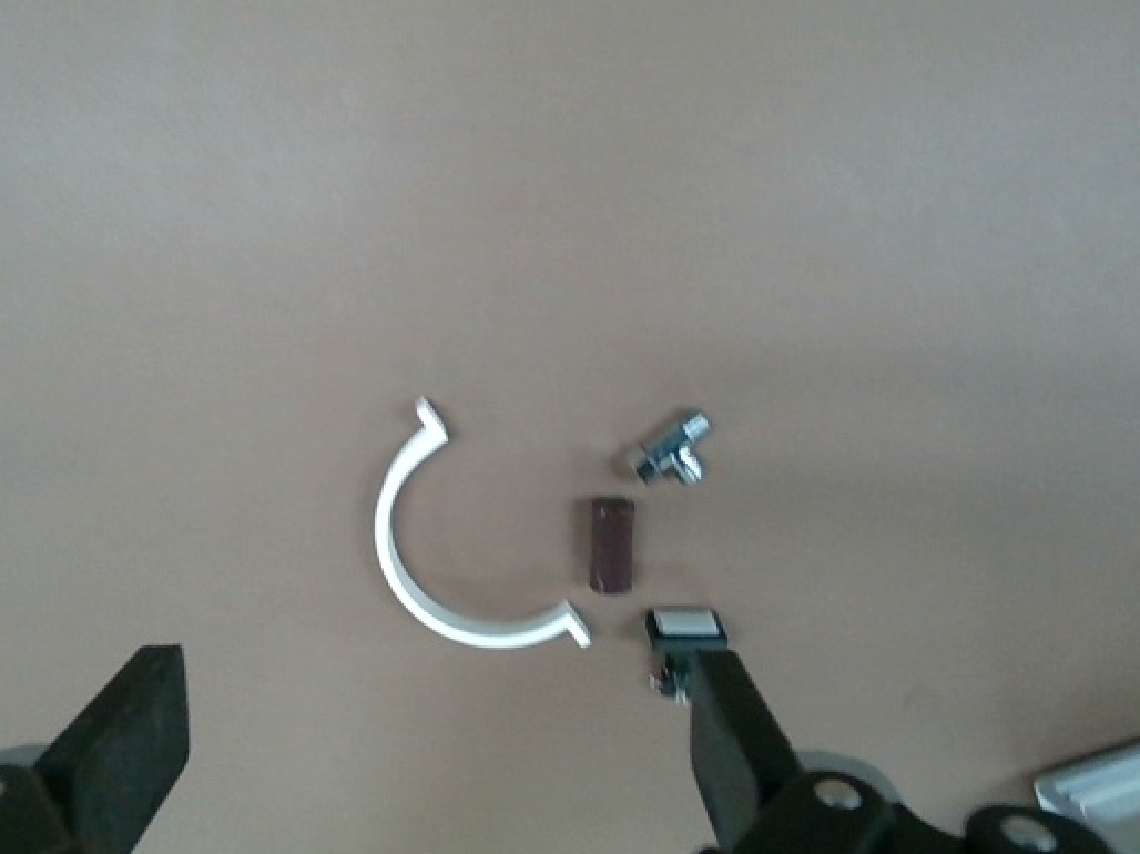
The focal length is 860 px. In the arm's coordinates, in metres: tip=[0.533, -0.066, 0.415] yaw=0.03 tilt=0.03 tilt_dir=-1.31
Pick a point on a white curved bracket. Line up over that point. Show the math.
White curved bracket: at (562, 619)
Where the gripper would land: (474, 396)
Offset right in the picture ≈ 0.057 m
Offset up in the picture ≈ -0.156 m
Picture right, in the arm's axes = (cos(yaw), sin(yaw)) = (cos(0.03), sin(0.03)) = (1.000, 0.030)
Picture up, in the arm's axes = (-sin(yaw), cos(yaw)) = (-0.030, 1.000)
Move = offset right * picture right + offset up * picture up = 0.057 * (1.000, 0.030) + (-0.156) * (-0.030, 1.000) = (0.062, -0.154) m
Target = tip + move = (0.533, -0.066) + (0.062, -0.154) = (0.595, -0.220) m
Length of the move = sqrt(0.062^2 + (-0.154)^2) = 0.166 m
Lined up to begin with (within 0.02 m)? 0.166 >= 0.02, so no
